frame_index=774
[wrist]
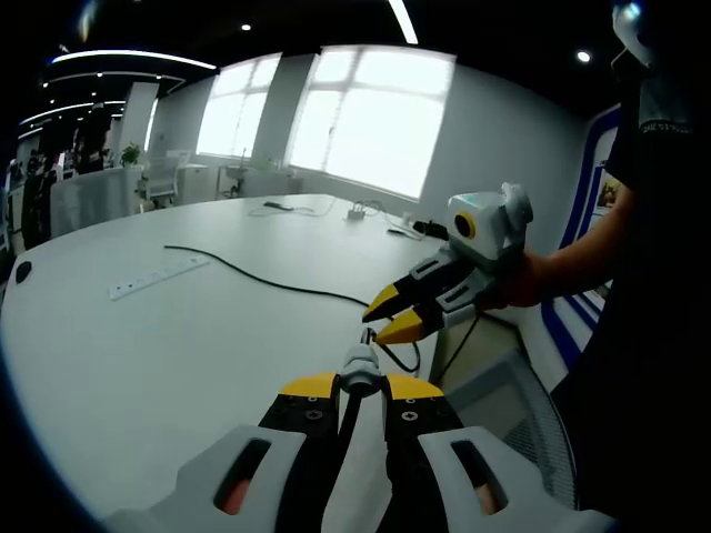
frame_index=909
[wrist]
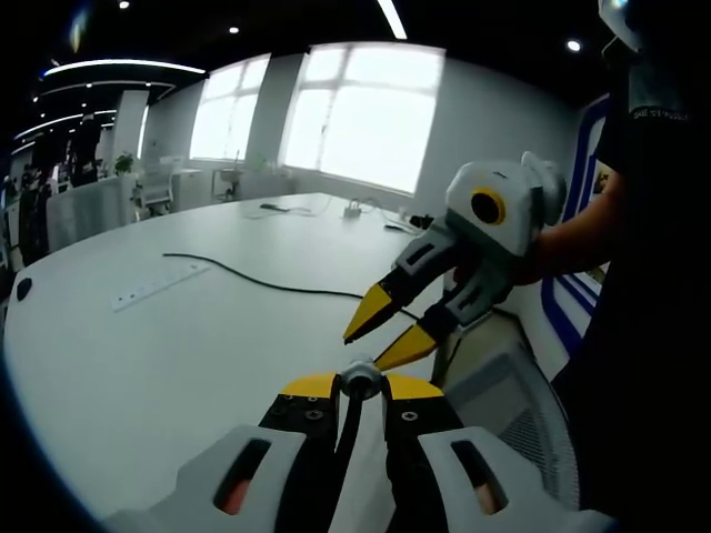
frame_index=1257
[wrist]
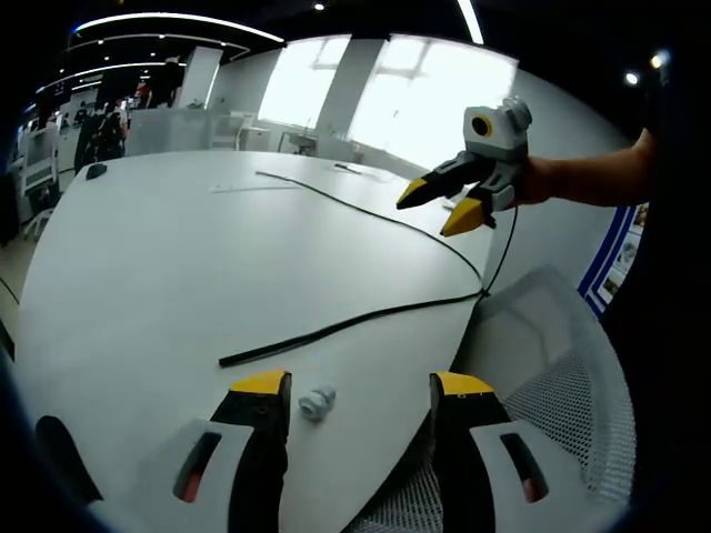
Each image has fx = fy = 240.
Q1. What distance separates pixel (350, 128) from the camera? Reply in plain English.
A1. In camera coordinates, pixel (350, 128) has a depth of 2864 mm.

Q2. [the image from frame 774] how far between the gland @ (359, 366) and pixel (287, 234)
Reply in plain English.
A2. Straight-line distance, the gland @ (359, 366) to pixel (287, 234): 824 mm.

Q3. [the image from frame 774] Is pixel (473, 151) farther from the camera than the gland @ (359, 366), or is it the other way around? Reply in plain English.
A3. Checking pixel (473, 151) against the gland @ (359, 366), the farther from the camera turns out to be pixel (473, 151).

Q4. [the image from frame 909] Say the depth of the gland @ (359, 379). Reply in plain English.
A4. By my estimate, the gland @ (359, 379) is 106 mm from the camera.

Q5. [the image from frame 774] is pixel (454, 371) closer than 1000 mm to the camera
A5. No.

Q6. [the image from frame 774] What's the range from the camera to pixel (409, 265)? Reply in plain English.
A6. Pixel (409, 265) sits 896 mm from the camera.

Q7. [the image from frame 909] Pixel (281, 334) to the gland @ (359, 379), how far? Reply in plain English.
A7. The estimated distance from the gland @ (359, 379) to pixel (281, 334) is 328 mm.

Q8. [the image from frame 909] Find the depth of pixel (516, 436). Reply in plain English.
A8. The depth at pixel (516, 436) is 169 mm.

